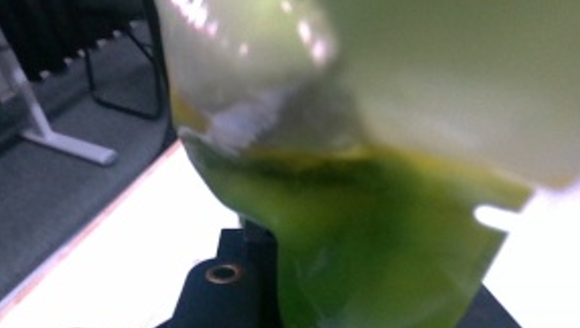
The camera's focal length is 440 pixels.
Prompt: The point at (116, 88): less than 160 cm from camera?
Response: no

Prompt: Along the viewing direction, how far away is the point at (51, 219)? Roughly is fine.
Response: 138 cm

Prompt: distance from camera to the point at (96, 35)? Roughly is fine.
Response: 237 cm

